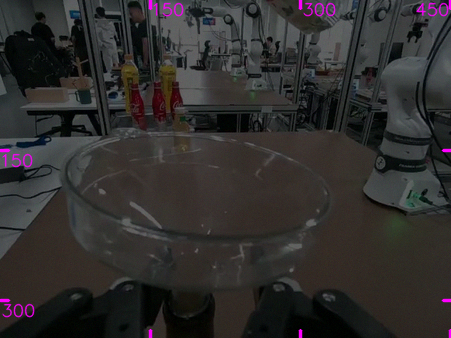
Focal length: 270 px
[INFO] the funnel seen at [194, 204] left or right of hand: left
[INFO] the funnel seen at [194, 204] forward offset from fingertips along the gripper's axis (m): 0.04
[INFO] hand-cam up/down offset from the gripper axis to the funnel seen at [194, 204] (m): 0.02 up
